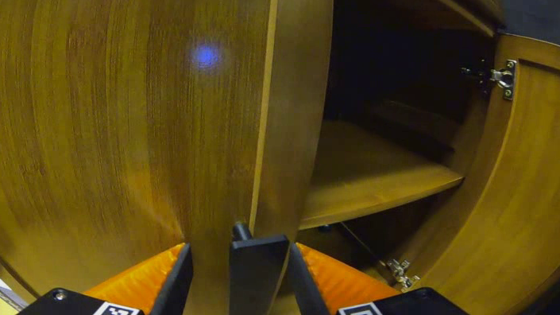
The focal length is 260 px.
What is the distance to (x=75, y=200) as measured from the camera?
100mm

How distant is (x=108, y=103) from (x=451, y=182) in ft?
1.11

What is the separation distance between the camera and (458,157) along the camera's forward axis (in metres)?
0.28

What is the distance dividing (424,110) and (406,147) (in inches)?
2.75

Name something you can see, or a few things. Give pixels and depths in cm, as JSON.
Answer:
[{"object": "shelf", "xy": [370, 172], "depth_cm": 26.5}]

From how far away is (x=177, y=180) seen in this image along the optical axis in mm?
119

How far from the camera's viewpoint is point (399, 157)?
316 millimetres

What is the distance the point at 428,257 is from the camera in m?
0.31

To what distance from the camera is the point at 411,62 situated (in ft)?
1.07

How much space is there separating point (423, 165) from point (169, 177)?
302 mm

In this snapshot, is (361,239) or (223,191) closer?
(223,191)

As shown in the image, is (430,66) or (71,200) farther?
(430,66)

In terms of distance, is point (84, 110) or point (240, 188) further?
point (240, 188)

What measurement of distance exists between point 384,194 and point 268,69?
17.4 cm

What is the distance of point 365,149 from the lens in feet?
1.10

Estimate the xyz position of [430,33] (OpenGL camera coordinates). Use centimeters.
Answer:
(22.3, 18.7, -27.1)

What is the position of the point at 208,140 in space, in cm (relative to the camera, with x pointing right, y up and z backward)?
(-3.4, 0.9, -11.6)

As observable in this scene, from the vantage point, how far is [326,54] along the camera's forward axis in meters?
0.12
